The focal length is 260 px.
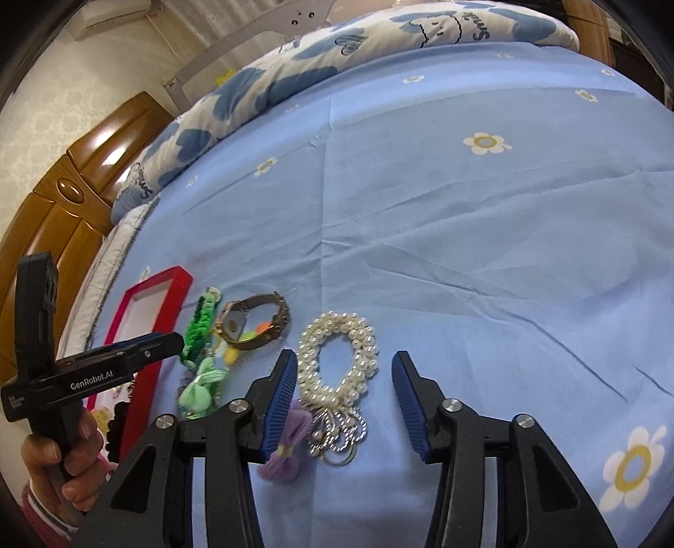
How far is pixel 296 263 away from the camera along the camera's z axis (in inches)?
8.85

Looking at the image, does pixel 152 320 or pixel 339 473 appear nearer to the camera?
pixel 339 473

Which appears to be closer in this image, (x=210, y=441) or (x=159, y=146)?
(x=210, y=441)

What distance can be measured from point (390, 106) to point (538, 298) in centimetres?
36.2

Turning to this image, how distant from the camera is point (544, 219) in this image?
0.471ft

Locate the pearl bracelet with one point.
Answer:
(337, 358)

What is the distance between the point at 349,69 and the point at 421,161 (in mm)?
571

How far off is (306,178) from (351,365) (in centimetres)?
23.7

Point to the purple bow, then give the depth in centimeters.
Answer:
[287,443], 12.0 centimeters

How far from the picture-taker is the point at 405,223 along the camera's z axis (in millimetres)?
196

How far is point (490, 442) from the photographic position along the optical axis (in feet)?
0.21

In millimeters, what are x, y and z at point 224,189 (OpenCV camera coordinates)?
(-215, -181, 412)

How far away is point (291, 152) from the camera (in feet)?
1.21

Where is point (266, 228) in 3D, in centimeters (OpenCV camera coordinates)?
(-8.5, -6.9, 27.7)

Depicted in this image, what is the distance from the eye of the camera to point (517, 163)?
0.18m

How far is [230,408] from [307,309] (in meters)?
0.12

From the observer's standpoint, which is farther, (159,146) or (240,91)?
(159,146)

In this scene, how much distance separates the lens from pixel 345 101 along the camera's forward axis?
1.370 ft

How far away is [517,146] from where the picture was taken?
0.19 meters
